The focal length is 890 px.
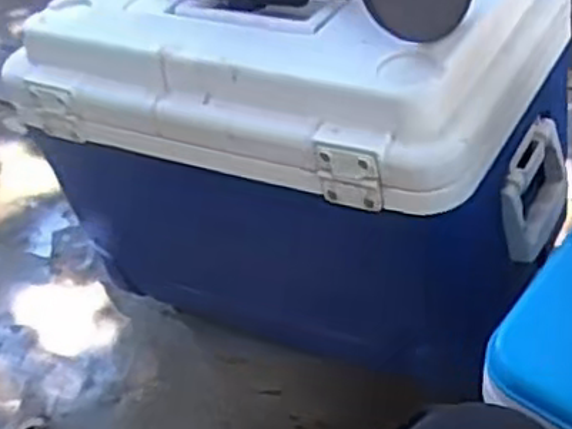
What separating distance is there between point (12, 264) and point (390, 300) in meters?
0.812

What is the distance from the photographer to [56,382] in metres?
1.287

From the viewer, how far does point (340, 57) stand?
715mm

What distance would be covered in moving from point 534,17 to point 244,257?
0.377 meters

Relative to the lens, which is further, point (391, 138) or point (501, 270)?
point (501, 270)

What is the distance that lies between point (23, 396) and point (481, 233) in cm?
74.5

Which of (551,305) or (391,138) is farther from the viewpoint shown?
(391,138)

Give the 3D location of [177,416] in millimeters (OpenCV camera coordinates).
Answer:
(-131, 254, 1166)

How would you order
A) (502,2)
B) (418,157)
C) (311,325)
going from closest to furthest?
(418,157) < (502,2) < (311,325)

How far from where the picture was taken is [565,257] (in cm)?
60.3

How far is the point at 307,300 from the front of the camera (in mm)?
903

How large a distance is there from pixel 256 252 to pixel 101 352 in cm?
48.0

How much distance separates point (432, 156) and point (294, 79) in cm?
13.0

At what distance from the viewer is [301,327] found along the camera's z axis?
2.986 ft

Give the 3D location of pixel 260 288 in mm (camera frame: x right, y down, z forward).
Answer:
(-24, 75, 924)

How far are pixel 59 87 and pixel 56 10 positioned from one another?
0.267 feet

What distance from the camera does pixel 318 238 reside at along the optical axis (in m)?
0.887

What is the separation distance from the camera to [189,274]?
3.168ft

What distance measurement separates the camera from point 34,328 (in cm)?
137.9

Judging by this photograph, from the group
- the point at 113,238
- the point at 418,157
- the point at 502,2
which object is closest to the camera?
the point at 418,157

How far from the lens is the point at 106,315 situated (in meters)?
1.351

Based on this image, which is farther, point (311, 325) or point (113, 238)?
point (113, 238)

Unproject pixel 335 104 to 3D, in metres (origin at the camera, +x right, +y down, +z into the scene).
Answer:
(0.040, -0.086, 0.697)
